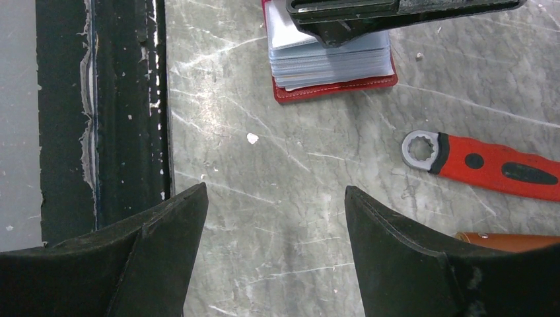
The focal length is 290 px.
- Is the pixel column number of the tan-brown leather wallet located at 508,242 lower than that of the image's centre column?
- no
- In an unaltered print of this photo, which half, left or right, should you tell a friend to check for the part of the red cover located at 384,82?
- right
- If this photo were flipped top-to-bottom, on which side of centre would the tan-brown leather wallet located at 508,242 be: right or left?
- right
